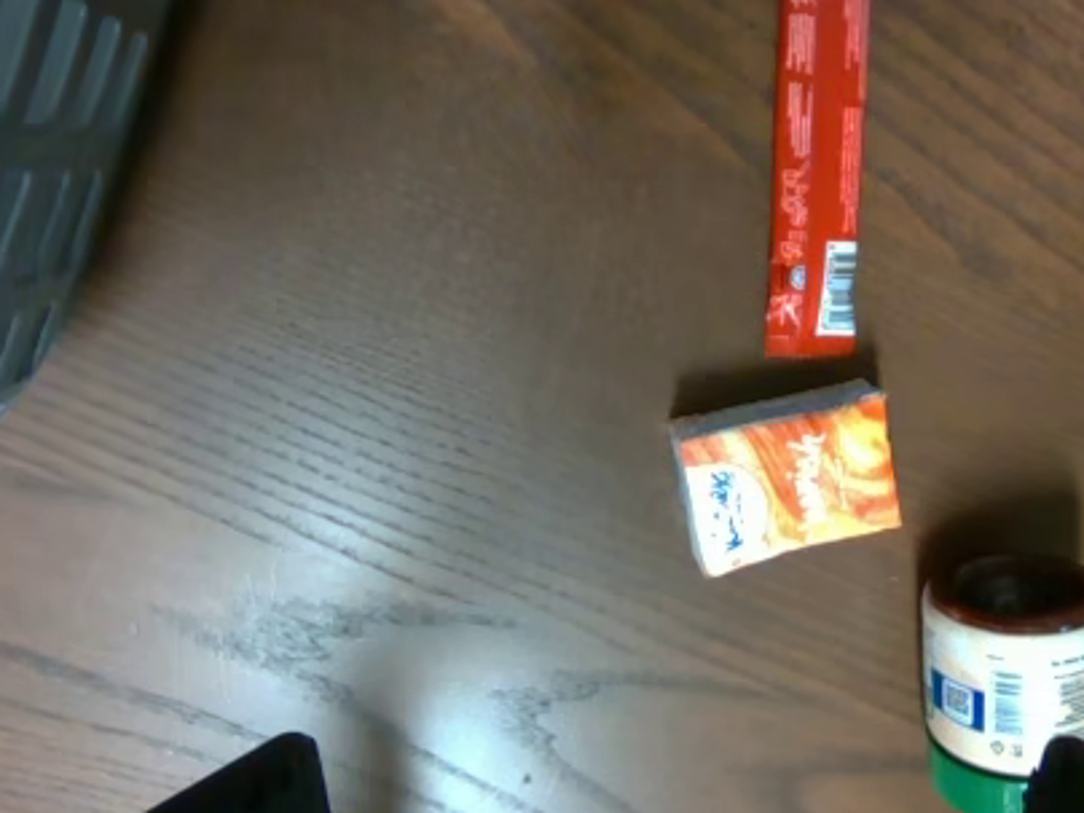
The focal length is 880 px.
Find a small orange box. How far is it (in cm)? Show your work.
Location: (784, 462)
Opposite edges: (686, 500), (888, 456)
Span in pixels = √((888 - 686)² + (500 - 456)²) = 207 px
Actual span ≈ 7.1 cm
Distance = focal length · actual span / span in pixels = 880 · 7.1 / 207 = 30.2 cm
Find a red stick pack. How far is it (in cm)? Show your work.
Location: (814, 92)
Opposite edges: (775, 173), (861, 177)
Span in pixels = √((861 - 775)² + (177 - 173)²) = 86 px
Actual span ≈ 2.9 cm
Distance = focal length · actual span / span in pixels = 880 · 2.9 / 86 = 29.7 cm
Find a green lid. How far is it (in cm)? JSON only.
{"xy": [980, 795], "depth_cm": 32.1}
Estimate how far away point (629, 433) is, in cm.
31.4
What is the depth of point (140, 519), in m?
0.294
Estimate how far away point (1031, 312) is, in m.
0.327
